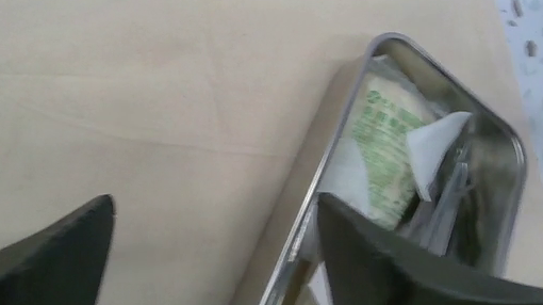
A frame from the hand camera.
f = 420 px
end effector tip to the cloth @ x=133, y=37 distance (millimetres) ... 134
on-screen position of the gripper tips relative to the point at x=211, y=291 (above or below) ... above
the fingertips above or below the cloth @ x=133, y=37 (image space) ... below
